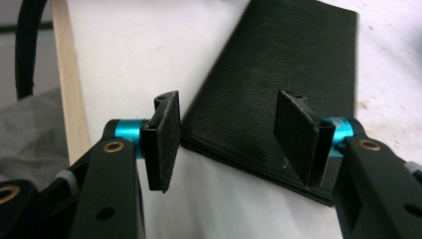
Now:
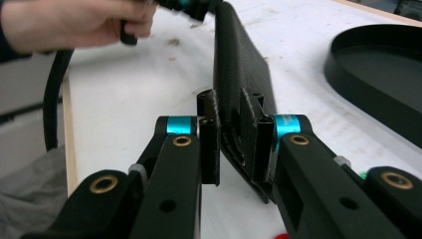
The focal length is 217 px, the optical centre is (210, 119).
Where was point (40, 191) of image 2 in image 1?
[16, 158]
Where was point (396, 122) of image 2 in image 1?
out of view
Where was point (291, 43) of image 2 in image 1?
[378, 11]
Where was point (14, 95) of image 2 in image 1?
out of view
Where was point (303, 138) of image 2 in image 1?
on the gripper
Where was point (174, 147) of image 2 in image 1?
on the gripper
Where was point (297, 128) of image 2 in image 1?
on the gripper
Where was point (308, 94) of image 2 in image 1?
[419, 87]
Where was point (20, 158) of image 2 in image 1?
out of view
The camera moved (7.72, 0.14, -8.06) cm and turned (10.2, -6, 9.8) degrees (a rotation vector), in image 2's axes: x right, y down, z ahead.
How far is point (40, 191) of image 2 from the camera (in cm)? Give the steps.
In image 1: (16, 158)
Lens distortion: small
With the camera's turn undone = (16, 158) rotated by (-10.2, 6, -9.8) degrees = (56, 225)
Shift in y = 225 - 191 = 34 px
Pixels from centre = 225 - 119 = 106 px
Depth = (focal length * move down - pixels from centre * move ahead) / shift = (217 * 0.14 - 106 * (-8.06)) / 34 = (30.38 - (-854.36)) / 34 = 884.74 / 34 = 26.0 cm
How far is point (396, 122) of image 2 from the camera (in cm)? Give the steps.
In image 1: out of view, so can't triangulate
Estimated depth ≈ 19.6 cm
